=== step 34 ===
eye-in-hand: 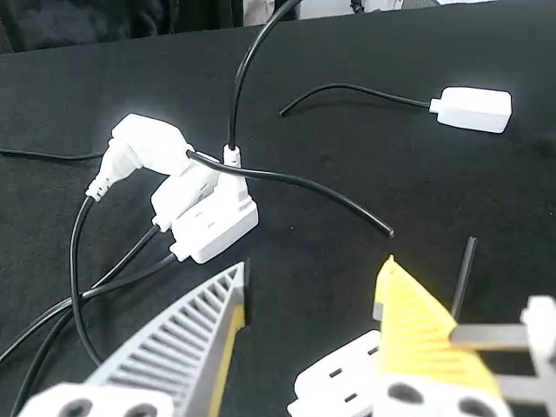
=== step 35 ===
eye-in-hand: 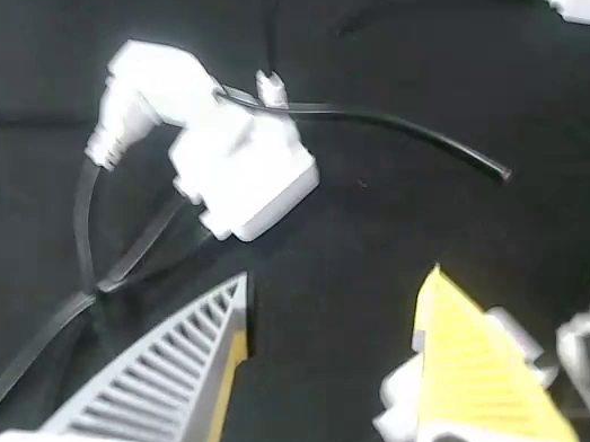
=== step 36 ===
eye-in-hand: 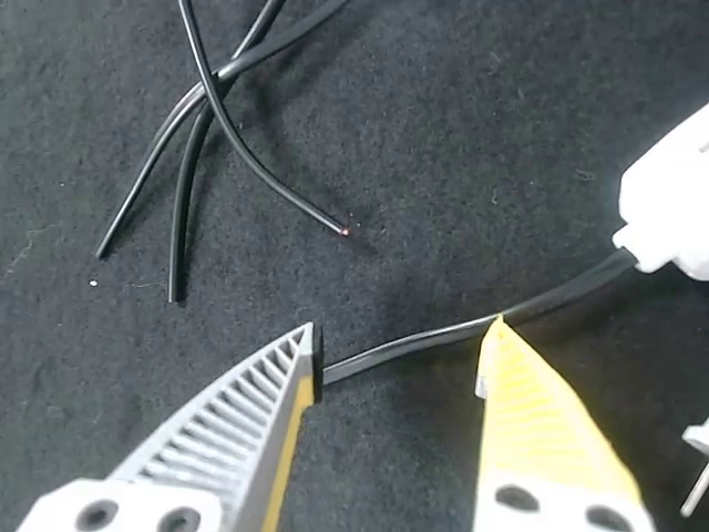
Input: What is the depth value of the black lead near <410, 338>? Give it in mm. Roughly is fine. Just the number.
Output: 142
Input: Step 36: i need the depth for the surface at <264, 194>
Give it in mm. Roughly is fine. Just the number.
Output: 163
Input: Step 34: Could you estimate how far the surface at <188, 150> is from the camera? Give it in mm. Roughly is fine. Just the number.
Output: 238
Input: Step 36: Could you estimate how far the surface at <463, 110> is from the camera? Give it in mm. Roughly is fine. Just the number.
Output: 148
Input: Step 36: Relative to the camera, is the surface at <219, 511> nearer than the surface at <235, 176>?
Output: yes
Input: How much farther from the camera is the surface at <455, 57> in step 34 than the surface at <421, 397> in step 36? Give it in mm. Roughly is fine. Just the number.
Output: 244
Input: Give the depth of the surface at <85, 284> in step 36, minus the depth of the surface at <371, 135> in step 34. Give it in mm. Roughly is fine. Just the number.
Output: -135
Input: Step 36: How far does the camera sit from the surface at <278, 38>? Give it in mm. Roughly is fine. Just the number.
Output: 155
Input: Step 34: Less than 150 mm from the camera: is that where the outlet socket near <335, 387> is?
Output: no
